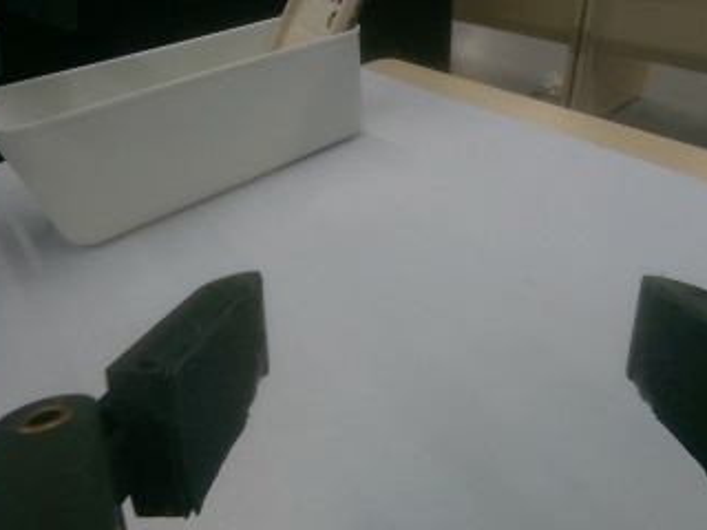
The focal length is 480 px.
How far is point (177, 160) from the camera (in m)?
0.347
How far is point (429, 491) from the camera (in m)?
0.198
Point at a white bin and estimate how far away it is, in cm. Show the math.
Pixel: (127, 135)
Endpoints: (18, 172), (359, 87)
Size in the image = sqrt((359 - 18)^2 + (172 - 87)^2) = 351 px
True size: about 25.4 cm
Distance = focal length * true size / size in the image = 480 * 25.4 / 351 = 34.7 cm
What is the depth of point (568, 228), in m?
0.329
